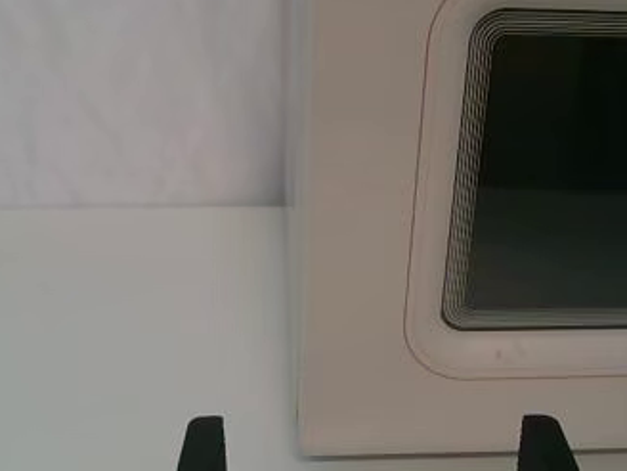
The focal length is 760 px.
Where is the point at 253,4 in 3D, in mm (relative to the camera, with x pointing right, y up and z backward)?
(-42, 159, -516)

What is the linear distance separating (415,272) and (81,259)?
0.29 m

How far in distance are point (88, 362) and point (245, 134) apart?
215 millimetres

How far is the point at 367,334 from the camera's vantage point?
11.86 inches

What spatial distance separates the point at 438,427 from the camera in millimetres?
331

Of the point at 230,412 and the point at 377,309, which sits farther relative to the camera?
the point at 230,412

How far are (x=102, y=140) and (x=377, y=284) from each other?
1.083 feet

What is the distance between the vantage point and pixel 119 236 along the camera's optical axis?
21.07 inches

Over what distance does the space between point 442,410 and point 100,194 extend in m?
0.34

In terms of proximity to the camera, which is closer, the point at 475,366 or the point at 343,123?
the point at 343,123

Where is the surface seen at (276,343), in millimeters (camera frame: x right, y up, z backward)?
(-21, -62, -443)

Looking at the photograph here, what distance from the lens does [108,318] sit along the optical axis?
454mm

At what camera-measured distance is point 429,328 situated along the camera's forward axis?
0.30 metres

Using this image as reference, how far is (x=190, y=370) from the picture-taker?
419mm

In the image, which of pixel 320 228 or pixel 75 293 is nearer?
pixel 320 228

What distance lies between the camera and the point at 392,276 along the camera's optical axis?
288 millimetres

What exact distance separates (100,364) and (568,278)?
0.831 ft

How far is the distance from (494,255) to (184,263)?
27.0cm

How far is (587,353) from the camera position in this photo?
0.31m

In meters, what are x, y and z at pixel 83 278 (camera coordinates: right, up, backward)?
(-0.146, -0.027, -0.488)

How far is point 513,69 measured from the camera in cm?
25.3

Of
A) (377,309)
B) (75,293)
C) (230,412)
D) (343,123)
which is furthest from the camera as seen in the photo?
(75,293)

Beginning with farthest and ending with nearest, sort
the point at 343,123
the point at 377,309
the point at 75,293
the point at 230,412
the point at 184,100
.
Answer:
the point at 184,100
the point at 75,293
the point at 230,412
the point at 377,309
the point at 343,123
